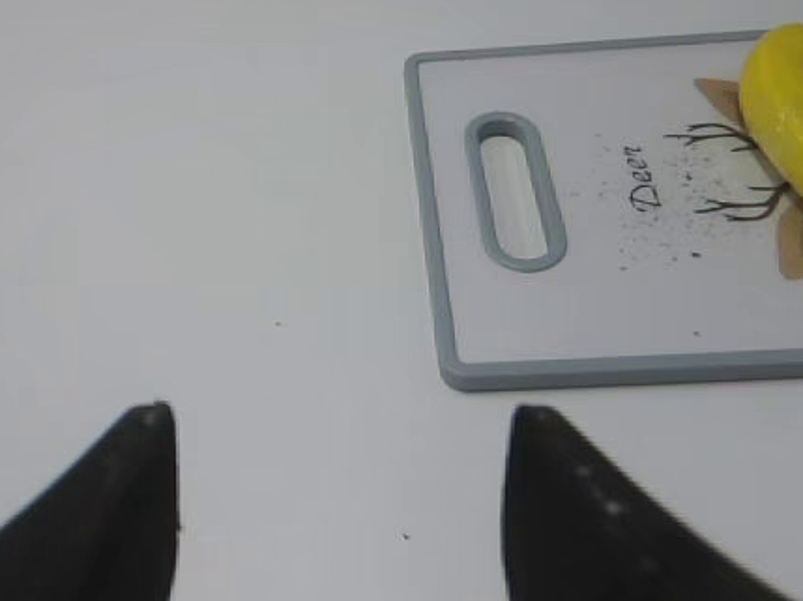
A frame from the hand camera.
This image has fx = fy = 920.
Question: State whether the board seen at (678, 266) appears to the left or right of the gripper in the photo.
Answer: right

Question: Would the fingertips move past the board seen at (678, 266) with the gripper advancing 700 millimetres?
Answer: yes

